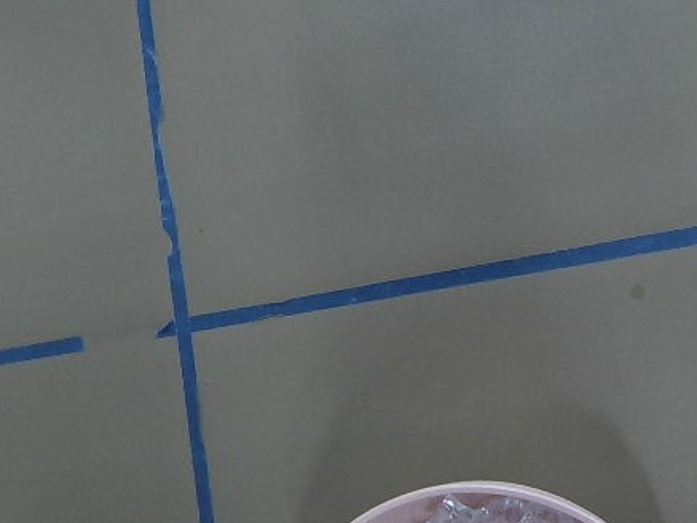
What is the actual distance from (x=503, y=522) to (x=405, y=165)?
20.6 cm

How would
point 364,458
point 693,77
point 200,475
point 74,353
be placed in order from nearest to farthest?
point 693,77 < point 364,458 < point 200,475 < point 74,353

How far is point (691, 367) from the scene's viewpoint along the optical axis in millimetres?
386

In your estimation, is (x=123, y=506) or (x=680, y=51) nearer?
(x=680, y=51)

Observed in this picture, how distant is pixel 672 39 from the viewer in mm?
395

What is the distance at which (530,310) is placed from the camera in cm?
41.4

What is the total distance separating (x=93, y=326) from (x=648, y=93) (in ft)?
1.226

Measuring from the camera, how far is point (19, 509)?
0.510m

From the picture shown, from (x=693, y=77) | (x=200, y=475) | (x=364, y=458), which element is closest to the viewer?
(x=693, y=77)

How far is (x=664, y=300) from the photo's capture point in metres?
0.392

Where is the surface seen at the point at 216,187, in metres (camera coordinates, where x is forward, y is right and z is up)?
(0.476, -0.083, 0.047)

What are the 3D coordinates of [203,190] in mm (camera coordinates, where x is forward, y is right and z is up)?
(478, -92, 45)

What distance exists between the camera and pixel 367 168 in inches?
17.57

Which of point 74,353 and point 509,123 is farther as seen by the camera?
point 74,353

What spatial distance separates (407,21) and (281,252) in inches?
6.33

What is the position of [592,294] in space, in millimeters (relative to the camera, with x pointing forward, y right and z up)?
(403, 136, -18)

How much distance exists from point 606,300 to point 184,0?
32.8 cm

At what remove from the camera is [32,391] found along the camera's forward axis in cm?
51.1

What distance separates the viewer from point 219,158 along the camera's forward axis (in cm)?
47.6

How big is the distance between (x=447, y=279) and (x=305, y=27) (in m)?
0.181

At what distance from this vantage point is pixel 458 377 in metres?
0.424

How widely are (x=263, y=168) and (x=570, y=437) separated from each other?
24.4cm
